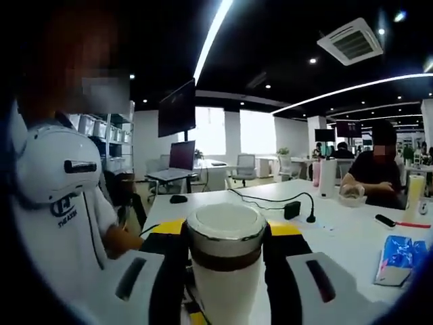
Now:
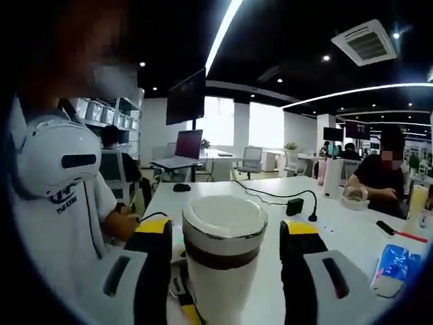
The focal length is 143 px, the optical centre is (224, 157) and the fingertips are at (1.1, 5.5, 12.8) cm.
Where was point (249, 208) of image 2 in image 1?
[248, 213]
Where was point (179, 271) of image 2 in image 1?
[185, 280]
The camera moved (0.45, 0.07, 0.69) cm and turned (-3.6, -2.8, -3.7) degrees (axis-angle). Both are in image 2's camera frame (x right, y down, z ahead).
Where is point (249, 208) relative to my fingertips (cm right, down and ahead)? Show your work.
Same point in image 1: (248, 213)
Lens distortion: small
Corrected for the turn = (248, 213) rotated by (3.6, 2.8, 3.7) degrees = (251, 205)
Disparity in y = 205 - 208 = -3 px, too small to triangulate
Estimated depth ≈ 10.3 cm
Right of the camera ≈ 2.0 cm
Down from the camera ≈ 3.9 cm
From the fingertips = (right, down, depth) - fingertips = (2.0, 3.9, 10.3) - (1.1, 5.5, 12.8) = (0.9, -1.6, -2.5) cm
Between the fingers? maybe
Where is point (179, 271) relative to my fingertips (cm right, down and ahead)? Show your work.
Same point in image 1: (185, 280)
Lens distortion: too large to triangulate
Estimated depth ≈ 17.9 cm
Right of the camera ≈ -7.7 cm
Down from the camera ≈ 19.7 cm
From the fingertips = (right, down, depth) - fingertips = (-7.7, 19.7, 17.9) - (1.1, 5.5, 12.8) = (-8.8, 14.2, 5.1) cm
Between the fingers? no
